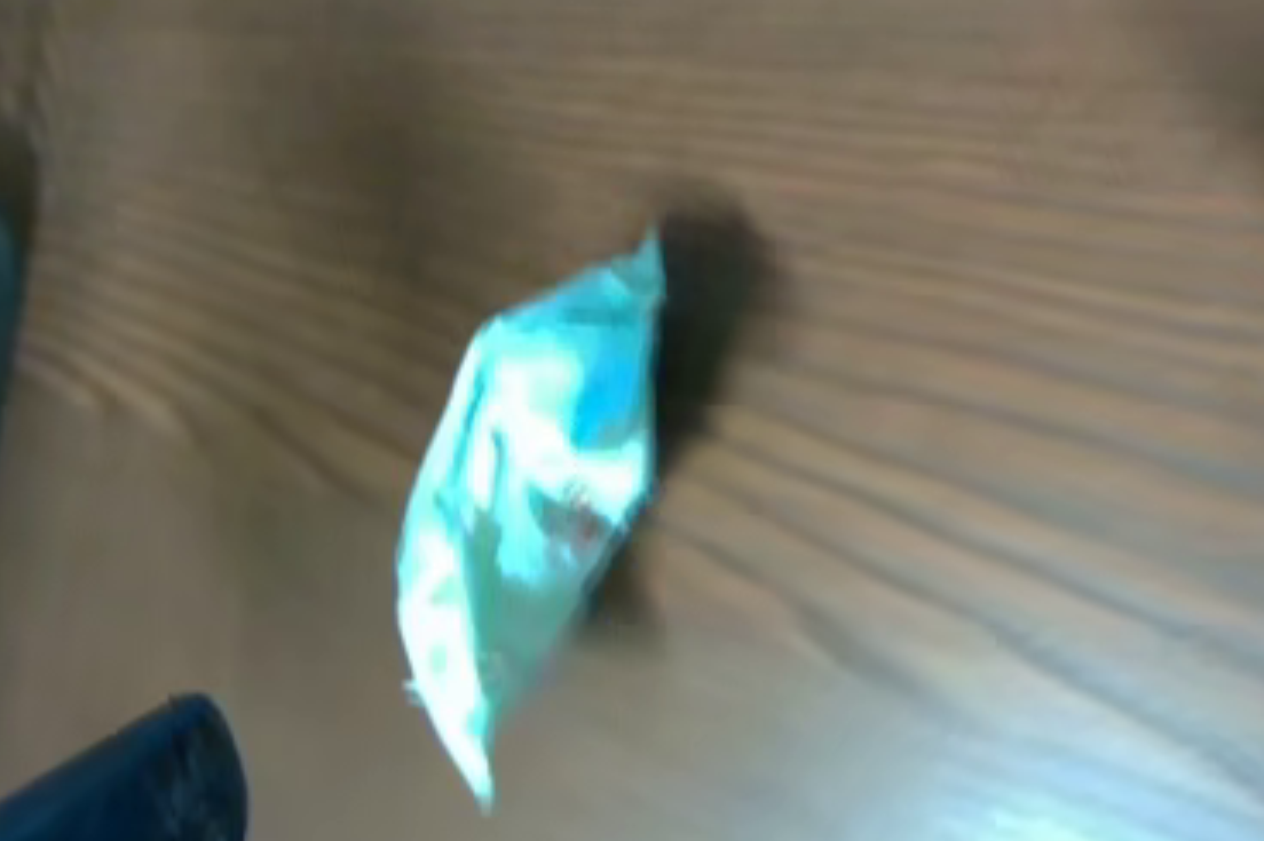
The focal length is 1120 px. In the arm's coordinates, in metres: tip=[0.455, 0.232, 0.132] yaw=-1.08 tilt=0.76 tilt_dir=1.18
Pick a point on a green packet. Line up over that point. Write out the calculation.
Green packet: pixel (537, 478)
Going straight down, the gripper lands at: (1150, 626)
Gap right in the picture ≈ -0.115 m
Gap up in the picture ≈ 0.029 m
Picture right, in the arm's axes = (cos(yaw), sin(yaw)) = (cos(-1.08), sin(-1.08)) = (0.471, -0.882)
Picture up, in the arm's axes = (-sin(yaw), cos(yaw)) = (0.882, 0.471)
Move = gap right × picture right + gap up × picture up = -0.115 × (0.471, -0.882) + 0.029 × (0.882, 0.471) = (-0.029, 0.115) m
Target = tip + move = (0.455, 0.232) + (-0.029, 0.115) = (0.426, 0.347) m
Length of the move = √((-0.029)² + 0.115²) = 0.119 m
Already lined up (within 0.02 m)? 0.119 ≥ 0.02, so no
